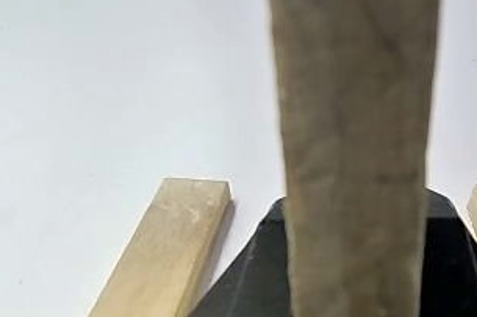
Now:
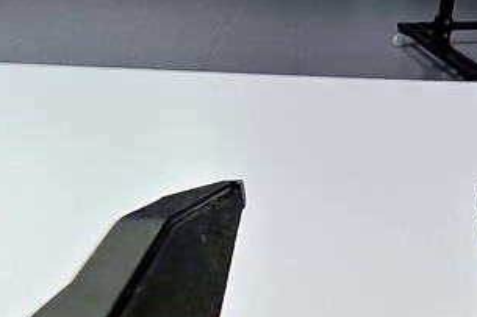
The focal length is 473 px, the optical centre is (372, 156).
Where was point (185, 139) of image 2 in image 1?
[177, 0]
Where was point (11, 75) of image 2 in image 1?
out of view
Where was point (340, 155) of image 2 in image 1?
hidden
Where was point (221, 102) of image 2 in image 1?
out of view
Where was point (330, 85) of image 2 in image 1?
out of view
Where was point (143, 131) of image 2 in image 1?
out of view
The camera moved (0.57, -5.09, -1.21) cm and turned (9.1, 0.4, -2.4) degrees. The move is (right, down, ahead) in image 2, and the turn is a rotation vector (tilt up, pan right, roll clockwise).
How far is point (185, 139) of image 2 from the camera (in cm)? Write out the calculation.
Same point in image 1: (177, 0)
Lens distortion: small
Corrected for the turn = (177, 0) rotated by (-9.1, -0.4, 2.4) degrees = (186, 72)
Shift in y = 72 - 139 = -67 px
Pixels from centre = 72 - 156 = -84 px
Depth = (focal length * move down - pixels from centre * move ahead) / shift = (473 * (-5.09) - (-84) * (-1.21)) / (-67) = (-2407.57 - 101.64) / (-67) = -2509.21 / (-67) = 37.5 cm
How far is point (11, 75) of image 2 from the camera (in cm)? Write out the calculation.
Same point in image 1: out of view, so can't triangulate
Depth ~ 44.5 cm
